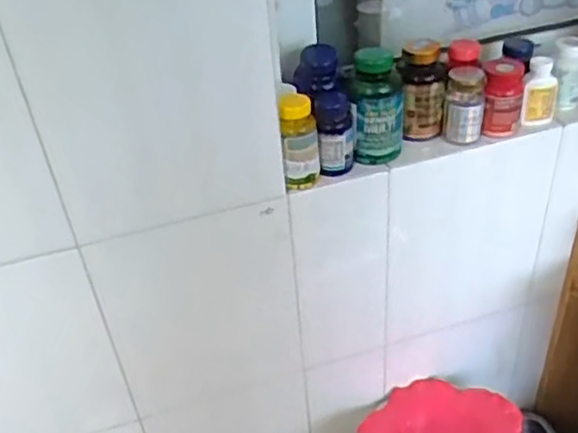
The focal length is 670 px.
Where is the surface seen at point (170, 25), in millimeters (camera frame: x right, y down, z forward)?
(-121, -195, 690)

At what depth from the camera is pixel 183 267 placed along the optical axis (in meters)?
0.879

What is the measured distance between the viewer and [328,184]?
855 mm

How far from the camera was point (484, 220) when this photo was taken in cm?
97.8

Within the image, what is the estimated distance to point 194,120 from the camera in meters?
0.767

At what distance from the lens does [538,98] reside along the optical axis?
2.932 ft

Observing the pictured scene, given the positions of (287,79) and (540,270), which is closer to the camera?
(287,79)

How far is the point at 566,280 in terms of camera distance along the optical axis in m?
1.082

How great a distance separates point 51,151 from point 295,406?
0.615 metres

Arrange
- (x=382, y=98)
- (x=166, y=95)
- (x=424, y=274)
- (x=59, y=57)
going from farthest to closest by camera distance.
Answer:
(x=424, y=274), (x=382, y=98), (x=166, y=95), (x=59, y=57)

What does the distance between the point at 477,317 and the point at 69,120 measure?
713 mm

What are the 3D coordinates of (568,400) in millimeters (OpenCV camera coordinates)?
(527, 347, 1258)

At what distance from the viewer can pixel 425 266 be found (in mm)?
1012

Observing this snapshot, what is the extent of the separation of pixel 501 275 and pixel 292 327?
33.9 cm

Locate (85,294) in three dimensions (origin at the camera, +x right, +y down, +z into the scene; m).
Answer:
(-0.258, 0.100, 0.850)

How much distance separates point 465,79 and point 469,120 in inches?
2.07

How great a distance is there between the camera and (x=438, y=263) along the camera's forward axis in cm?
101.2

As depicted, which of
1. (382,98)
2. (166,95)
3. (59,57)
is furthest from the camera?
(382,98)

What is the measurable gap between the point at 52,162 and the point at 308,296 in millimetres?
424

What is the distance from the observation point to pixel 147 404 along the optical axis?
100.9cm

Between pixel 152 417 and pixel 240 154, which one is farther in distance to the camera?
pixel 152 417

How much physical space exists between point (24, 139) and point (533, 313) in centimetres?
84.3

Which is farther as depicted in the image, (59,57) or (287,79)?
(287,79)
